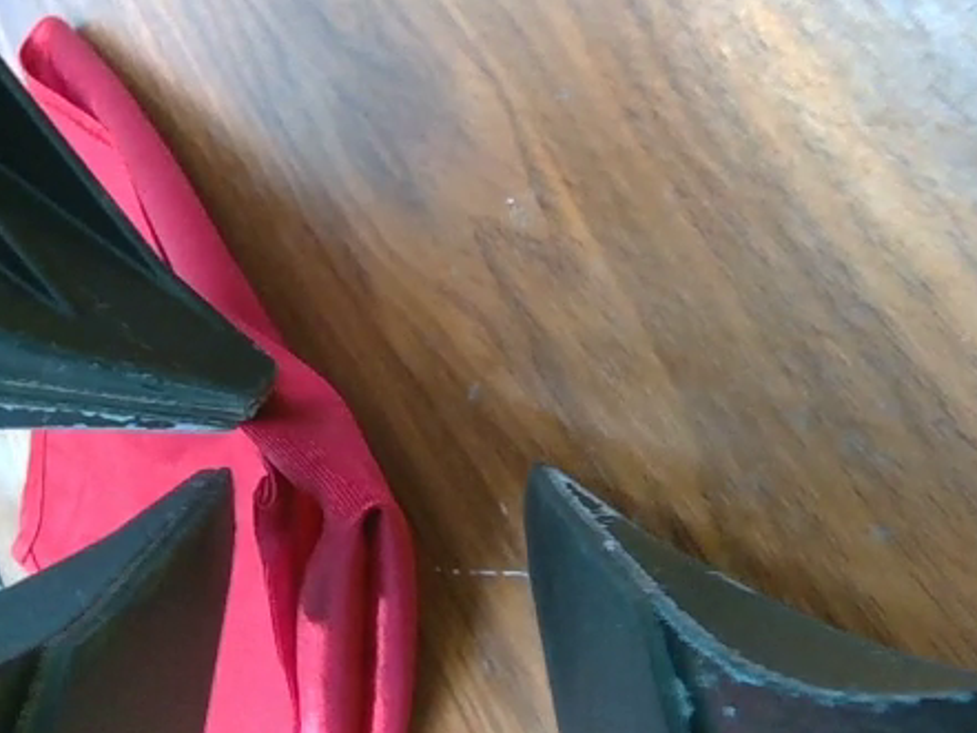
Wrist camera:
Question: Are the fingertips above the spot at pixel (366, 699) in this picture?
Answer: yes

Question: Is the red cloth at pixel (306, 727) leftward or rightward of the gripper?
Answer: left

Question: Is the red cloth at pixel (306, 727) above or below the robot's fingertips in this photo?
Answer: below

